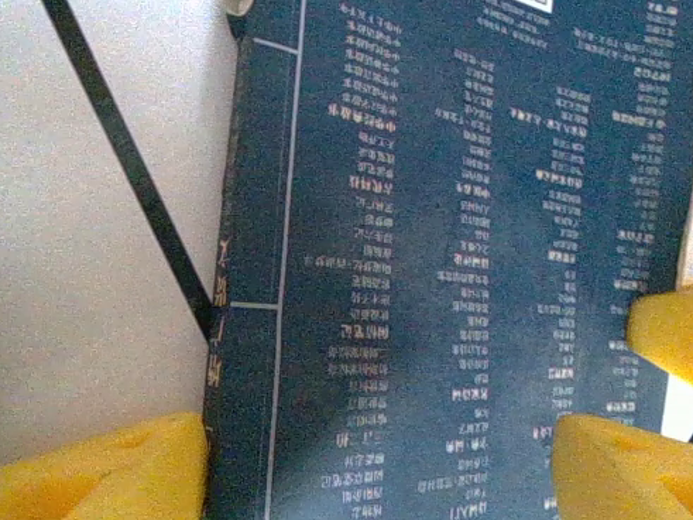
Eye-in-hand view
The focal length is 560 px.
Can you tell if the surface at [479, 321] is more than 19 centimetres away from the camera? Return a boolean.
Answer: false
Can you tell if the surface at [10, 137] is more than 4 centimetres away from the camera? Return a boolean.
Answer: true
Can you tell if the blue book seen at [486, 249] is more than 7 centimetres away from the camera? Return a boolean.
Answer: true
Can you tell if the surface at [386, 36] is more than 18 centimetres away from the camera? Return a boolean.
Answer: false
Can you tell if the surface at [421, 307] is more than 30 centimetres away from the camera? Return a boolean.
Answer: false
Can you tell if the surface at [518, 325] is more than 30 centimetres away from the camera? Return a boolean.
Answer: false
